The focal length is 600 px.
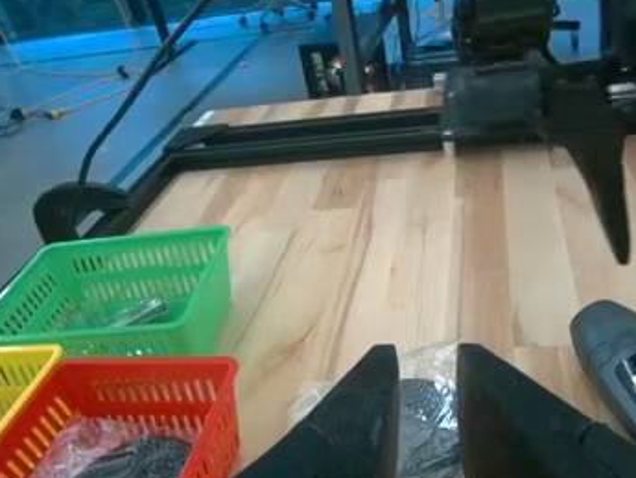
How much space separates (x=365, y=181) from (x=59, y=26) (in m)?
5.117

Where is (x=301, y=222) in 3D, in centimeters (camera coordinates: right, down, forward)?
(-1.4, -1.5, 55.1)

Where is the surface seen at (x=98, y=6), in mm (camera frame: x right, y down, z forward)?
(-1687, -1799, 4899)

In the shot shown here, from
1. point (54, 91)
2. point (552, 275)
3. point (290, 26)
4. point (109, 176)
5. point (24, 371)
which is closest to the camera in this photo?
point (24, 371)

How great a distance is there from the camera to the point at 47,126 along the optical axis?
4.002 meters

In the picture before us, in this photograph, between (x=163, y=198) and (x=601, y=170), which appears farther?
(x=163, y=198)

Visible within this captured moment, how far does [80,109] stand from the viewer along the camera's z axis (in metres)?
4.173

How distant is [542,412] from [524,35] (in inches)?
20.53

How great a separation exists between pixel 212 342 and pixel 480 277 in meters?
0.194

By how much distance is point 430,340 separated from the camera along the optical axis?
0.383 meters

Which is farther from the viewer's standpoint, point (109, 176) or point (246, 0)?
point (246, 0)

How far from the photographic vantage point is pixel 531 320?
376 mm

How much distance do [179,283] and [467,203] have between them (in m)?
0.250

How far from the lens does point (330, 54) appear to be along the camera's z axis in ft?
8.317

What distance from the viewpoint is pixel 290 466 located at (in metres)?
0.062

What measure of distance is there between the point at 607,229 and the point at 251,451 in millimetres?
224

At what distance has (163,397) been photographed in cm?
33.8

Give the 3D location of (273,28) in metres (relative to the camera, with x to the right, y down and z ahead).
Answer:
(-0.334, -1.646, 4.821)

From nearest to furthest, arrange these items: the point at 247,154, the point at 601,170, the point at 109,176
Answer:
the point at 601,170
the point at 247,154
the point at 109,176

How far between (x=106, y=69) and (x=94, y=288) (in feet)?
15.228

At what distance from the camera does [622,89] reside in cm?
24.3

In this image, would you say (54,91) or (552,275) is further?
(54,91)

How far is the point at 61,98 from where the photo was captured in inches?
167.50
